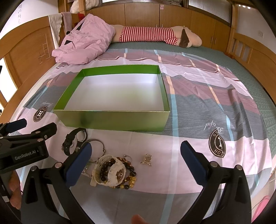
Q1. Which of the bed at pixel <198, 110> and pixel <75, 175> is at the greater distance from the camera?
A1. The bed at pixel <198, 110>

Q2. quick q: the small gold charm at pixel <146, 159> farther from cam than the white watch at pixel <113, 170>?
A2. Yep

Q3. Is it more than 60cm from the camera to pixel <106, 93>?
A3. Nope

